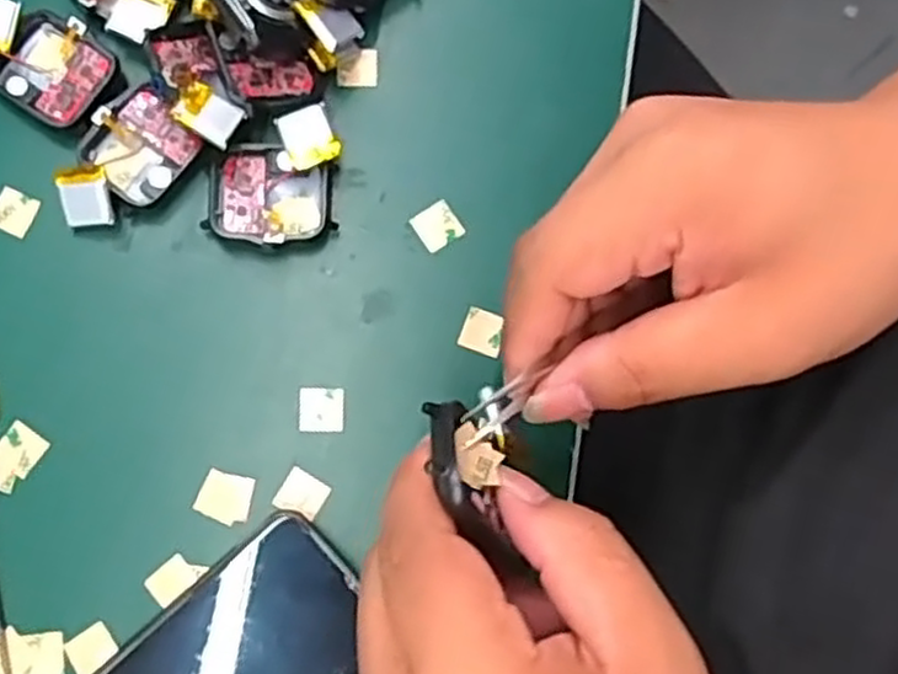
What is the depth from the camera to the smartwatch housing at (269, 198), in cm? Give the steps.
Edge pixels: (210, 198), (332, 198)
Physical size across the view ~ 4.5 cm
Size in pixels = 332 - 210 = 122 px
Focal length ~ 890 px
Distance from the camera = focal length * physical size / size in pixels = 890 * 4.5 / 122 = 32.8 cm
